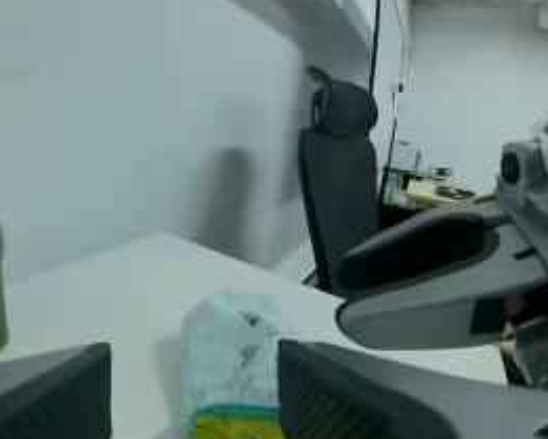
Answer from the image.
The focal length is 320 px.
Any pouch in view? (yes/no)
Yes.

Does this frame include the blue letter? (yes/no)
No.

